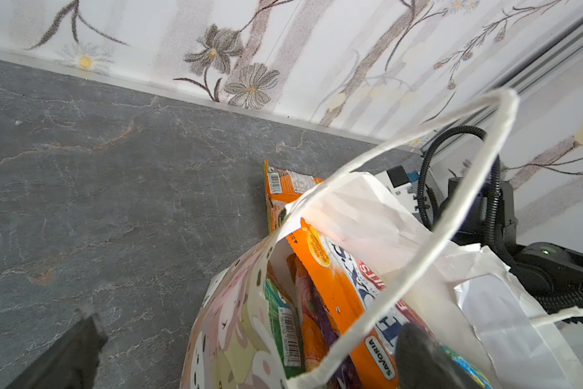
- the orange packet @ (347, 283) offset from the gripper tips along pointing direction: 102 mm
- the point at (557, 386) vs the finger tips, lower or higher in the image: Lower
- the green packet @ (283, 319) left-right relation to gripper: Right
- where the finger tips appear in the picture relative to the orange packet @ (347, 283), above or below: Below
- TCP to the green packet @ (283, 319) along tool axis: 98 mm
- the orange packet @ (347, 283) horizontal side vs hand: Right
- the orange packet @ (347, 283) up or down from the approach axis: Down
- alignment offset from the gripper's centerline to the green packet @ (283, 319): 28 mm right; 121 mm down
